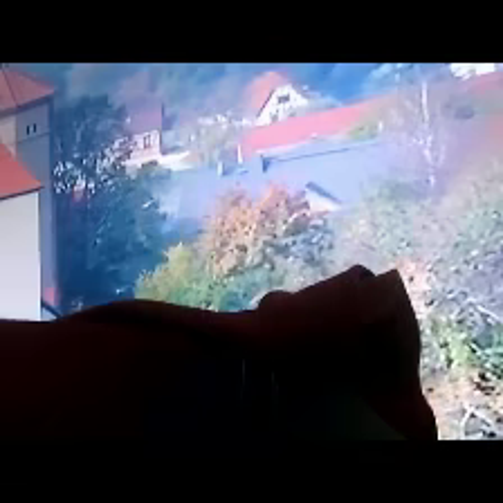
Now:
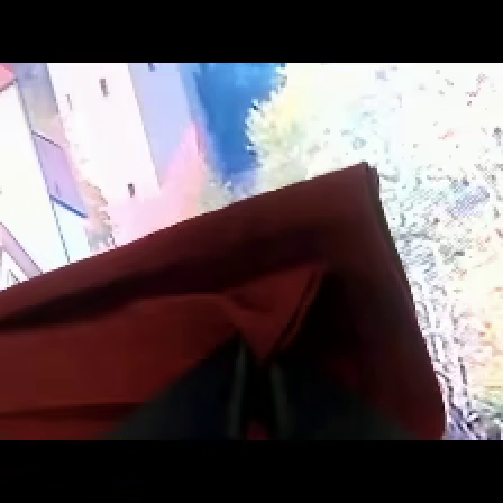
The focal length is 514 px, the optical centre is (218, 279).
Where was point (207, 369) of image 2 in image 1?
on the gripper
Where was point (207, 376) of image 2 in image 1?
on the gripper
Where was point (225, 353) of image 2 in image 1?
on the gripper
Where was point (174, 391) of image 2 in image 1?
on the gripper
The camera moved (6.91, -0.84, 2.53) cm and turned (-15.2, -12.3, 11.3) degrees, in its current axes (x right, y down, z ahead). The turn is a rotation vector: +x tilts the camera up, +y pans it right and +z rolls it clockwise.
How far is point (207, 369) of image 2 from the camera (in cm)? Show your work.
Match in image 1: it moves with the camera, so can't triangulate
Depth by eye: about 13.9 cm
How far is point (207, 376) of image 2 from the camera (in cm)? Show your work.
Match in image 1: it moves with the camera, so can't triangulate
Depth by eye: about 13.4 cm
